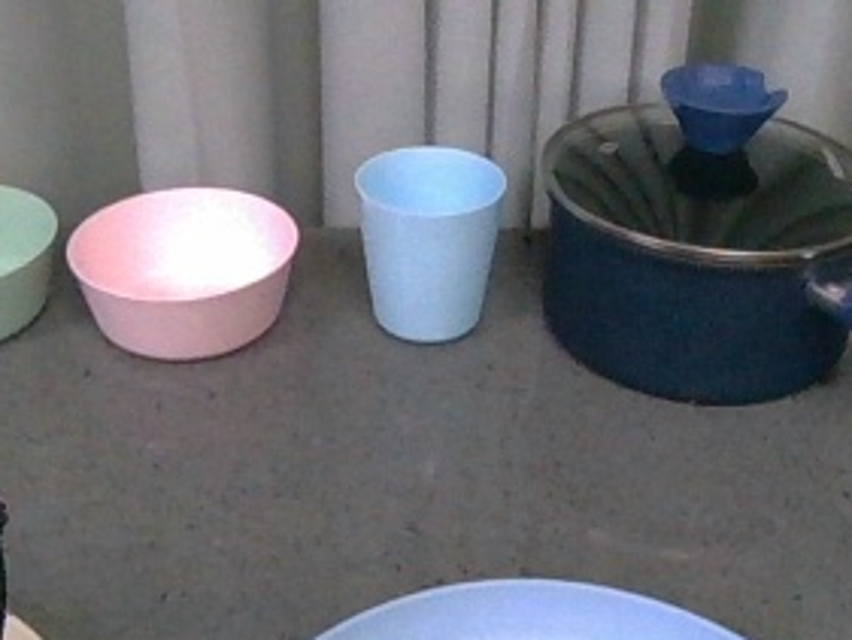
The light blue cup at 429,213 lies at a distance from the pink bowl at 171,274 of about 14.3 cm.
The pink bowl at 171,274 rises 4.3 cm from the tabletop.
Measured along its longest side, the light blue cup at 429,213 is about 10.3 cm.
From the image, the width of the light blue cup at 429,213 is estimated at 6.4 cm.
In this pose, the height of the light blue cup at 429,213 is 7.9 cm.
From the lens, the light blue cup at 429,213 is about 64.3 cm away.
